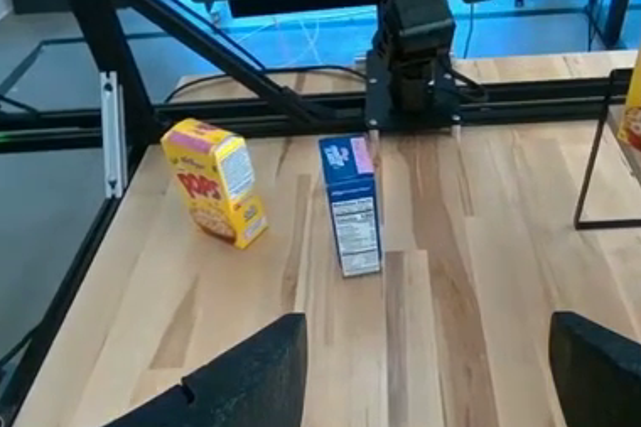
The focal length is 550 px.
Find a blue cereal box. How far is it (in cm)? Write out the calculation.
Pixel: (344, 149)
Edges: (343, 137), (363, 274)
Size in pixels = √((363 - 343)² + (274 - 137)²) = 138 px
Real size ≈ 13.4 cm
Depth = focal length · real size / size in pixels = 550 · 13.4 / 138 = 53.4 cm
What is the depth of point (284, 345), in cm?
8.9
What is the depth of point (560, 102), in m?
0.736
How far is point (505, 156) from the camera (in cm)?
68.2
